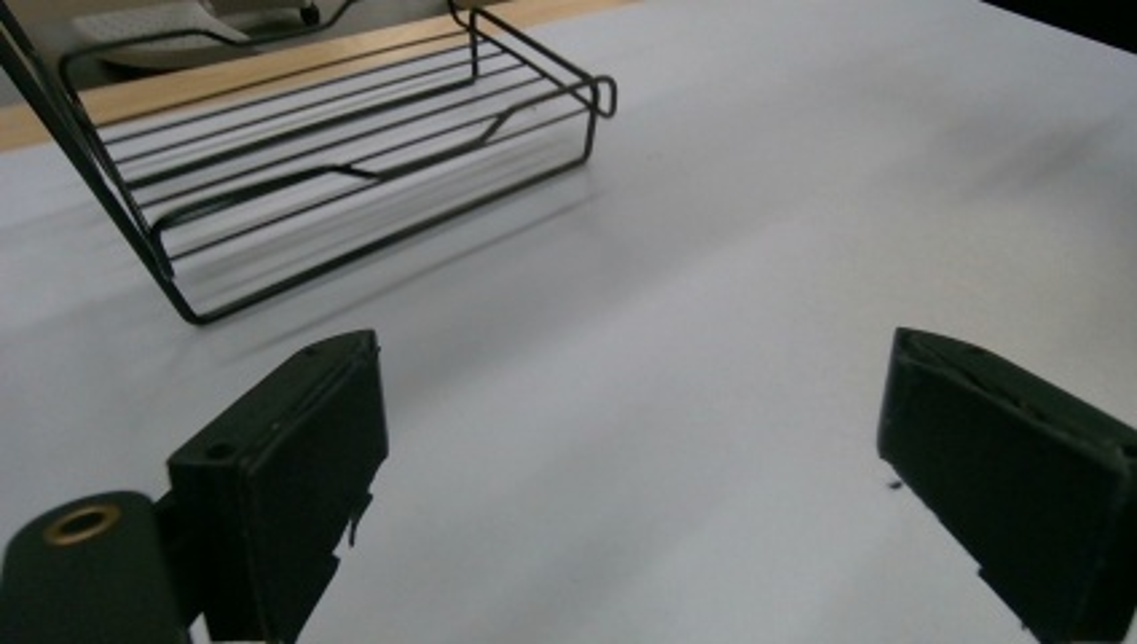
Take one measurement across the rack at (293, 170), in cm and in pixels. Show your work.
Real span ≈ 20.6 cm
Edge pixels: (73, 162), (583, 162)
Apparent span = 583 − 73 = 510 px
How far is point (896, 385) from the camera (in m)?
0.085
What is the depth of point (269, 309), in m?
0.224
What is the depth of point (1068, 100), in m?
0.392
